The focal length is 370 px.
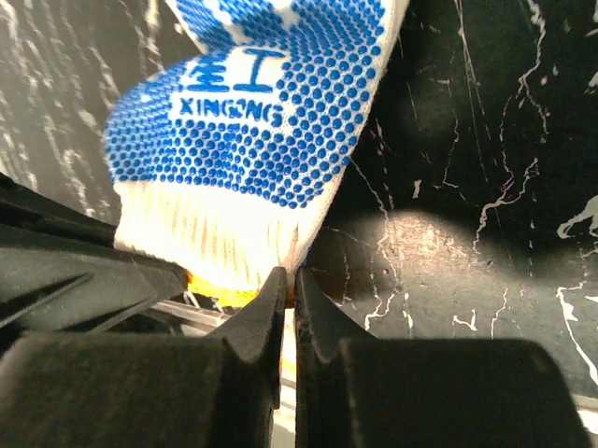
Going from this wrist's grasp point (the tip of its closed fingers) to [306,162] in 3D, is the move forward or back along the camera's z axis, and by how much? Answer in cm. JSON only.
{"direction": "back", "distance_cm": 1.8}

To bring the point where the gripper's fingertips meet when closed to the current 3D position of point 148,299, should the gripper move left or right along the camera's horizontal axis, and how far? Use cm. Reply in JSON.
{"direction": "left", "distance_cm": 6.1}

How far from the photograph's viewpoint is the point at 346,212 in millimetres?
184

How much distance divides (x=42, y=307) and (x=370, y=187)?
14.8cm

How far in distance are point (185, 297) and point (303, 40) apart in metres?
0.249

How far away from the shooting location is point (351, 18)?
13.1 cm

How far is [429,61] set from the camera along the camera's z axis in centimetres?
13.6

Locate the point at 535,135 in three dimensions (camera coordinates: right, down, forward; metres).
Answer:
(0.081, -0.032, 0.124)

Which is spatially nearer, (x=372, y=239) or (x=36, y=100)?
(x=372, y=239)

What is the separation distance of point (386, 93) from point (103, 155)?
0.272 metres

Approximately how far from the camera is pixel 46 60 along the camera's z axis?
0.327 m

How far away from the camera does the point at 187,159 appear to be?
14.3 centimetres

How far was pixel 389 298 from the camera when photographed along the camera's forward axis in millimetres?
186

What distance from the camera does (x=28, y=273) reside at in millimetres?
137

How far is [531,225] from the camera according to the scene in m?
0.134

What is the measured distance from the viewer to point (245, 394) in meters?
0.046

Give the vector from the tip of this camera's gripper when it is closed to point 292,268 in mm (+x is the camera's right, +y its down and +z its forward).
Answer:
(0, -4, -7)

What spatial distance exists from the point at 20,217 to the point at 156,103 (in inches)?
2.74

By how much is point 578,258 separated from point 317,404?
4.85 inches

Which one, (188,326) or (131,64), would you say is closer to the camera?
(131,64)

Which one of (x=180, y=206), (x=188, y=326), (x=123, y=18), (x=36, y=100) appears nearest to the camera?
(x=180, y=206)

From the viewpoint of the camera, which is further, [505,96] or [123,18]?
[123,18]

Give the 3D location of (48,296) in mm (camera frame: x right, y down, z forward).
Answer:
(-97, 26, 140)

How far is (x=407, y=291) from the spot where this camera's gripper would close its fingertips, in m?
0.063

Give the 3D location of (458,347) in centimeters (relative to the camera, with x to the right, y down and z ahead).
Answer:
(1.4, 1.1, 3.3)

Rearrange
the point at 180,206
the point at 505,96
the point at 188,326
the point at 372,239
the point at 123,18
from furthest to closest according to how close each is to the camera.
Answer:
the point at 188,326
the point at 123,18
the point at 372,239
the point at 180,206
the point at 505,96
